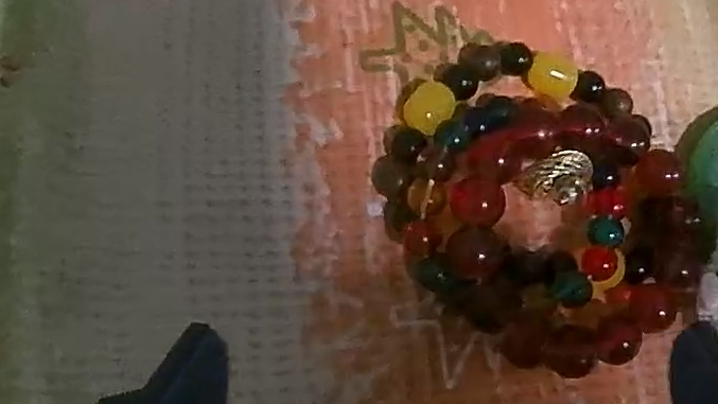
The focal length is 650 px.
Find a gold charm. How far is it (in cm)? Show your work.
Pixel: (558, 179)
Edges: (526, 195), (592, 165)
Span in pixels = sqrt((592 - 526)^2 + (195 - 165)^2) = 72 px
Real span ≈ 1.9 cm
Distance from the camera = focal length * real span / span in pixels = 650 * 1.9 / 72 = 17.2 cm
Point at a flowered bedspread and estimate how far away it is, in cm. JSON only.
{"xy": [22, 27], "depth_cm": 15.9}
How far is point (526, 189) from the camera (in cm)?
17.4
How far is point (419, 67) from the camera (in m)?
0.181
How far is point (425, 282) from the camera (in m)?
0.160
